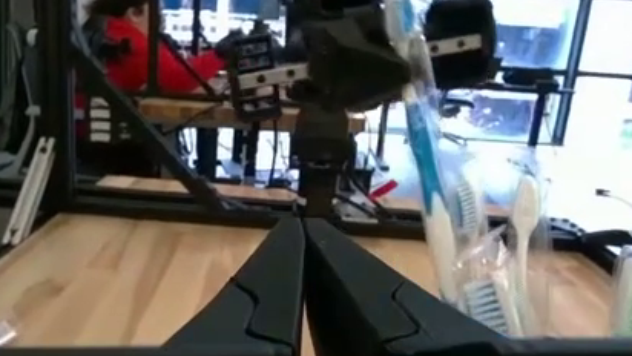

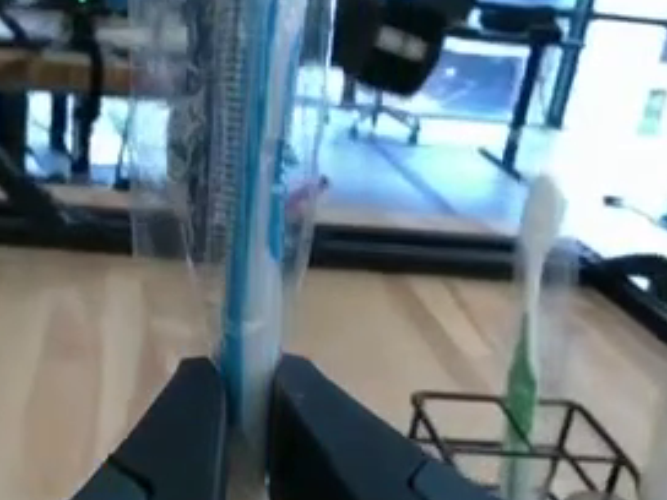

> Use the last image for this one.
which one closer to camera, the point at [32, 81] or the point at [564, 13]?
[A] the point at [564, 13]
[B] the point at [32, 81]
B
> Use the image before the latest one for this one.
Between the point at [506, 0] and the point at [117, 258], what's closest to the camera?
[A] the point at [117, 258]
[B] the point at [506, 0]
A
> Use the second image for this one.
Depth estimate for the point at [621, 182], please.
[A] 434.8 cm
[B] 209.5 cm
A
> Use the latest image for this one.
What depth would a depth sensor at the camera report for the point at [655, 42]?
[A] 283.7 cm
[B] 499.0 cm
B
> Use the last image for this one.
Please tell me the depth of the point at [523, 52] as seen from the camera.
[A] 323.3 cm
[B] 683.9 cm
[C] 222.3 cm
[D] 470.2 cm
D
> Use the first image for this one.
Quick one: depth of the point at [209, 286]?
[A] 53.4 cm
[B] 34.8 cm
A
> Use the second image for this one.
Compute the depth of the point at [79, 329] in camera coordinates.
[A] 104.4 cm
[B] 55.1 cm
B
